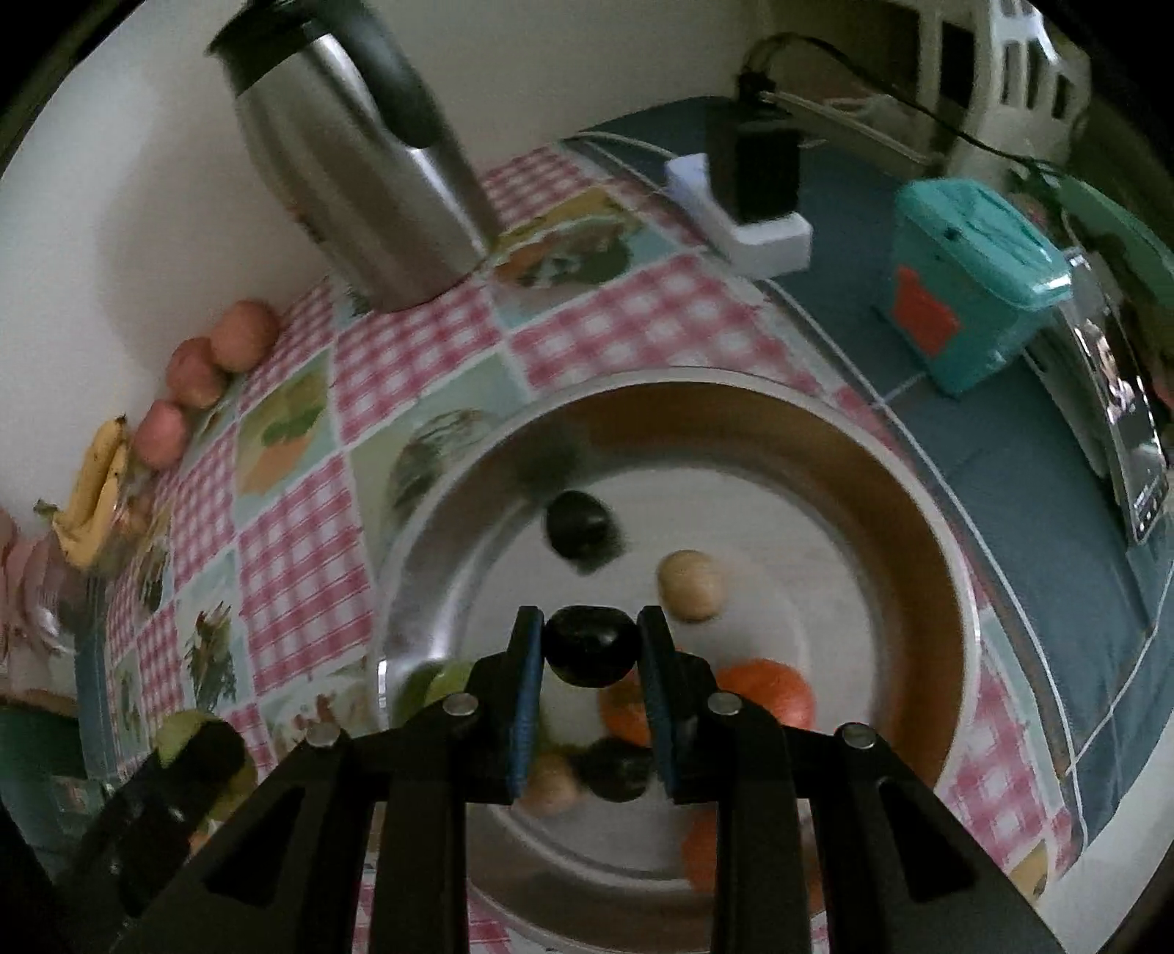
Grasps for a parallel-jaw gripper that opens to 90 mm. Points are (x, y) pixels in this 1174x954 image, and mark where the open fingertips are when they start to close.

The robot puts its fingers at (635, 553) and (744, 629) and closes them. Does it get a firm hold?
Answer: Yes

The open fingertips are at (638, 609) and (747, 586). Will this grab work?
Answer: Yes

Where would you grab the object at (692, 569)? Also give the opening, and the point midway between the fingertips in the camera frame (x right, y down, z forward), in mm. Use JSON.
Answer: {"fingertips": [[635, 597], [746, 577]], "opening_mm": 44, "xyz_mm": [41, 32, 169]}

